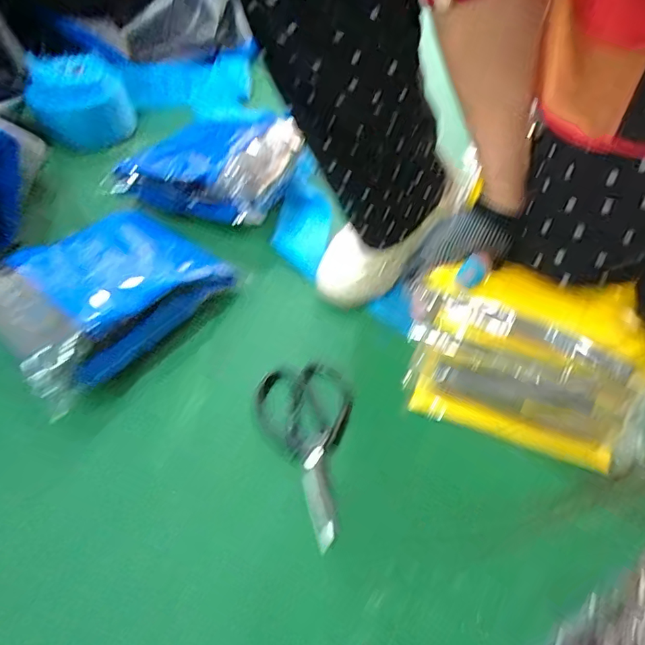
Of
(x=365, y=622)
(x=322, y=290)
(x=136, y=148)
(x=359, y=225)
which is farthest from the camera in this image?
(x=136, y=148)

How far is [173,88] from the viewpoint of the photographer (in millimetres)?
1025

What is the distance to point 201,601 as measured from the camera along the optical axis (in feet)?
1.40

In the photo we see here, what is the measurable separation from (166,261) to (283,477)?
0.31 m

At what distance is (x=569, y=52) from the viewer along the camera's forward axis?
1.190 feet

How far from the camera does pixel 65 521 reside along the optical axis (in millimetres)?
481

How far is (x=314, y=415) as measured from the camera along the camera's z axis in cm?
53.8

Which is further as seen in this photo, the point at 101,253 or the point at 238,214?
the point at 238,214

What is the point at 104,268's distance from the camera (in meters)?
0.60

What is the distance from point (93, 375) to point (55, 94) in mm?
586

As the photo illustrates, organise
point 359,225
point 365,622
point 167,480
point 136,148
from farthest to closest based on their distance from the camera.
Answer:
point 136,148
point 359,225
point 167,480
point 365,622

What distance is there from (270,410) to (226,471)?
0.264 feet

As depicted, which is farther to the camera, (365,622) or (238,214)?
(238,214)

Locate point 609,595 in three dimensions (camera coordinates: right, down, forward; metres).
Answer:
(0.216, 0.206, 0.351)

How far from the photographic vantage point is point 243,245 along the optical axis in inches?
27.28

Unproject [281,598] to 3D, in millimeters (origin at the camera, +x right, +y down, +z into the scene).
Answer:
(-35, 242, 426)

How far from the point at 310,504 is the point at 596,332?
11.98 inches

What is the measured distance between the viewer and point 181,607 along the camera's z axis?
42.4 cm

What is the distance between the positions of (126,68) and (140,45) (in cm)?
19.0

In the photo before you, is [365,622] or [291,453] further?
[291,453]

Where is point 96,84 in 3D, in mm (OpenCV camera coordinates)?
(-403, -426, 919)

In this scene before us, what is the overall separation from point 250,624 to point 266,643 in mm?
21

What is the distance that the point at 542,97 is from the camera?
37.8cm
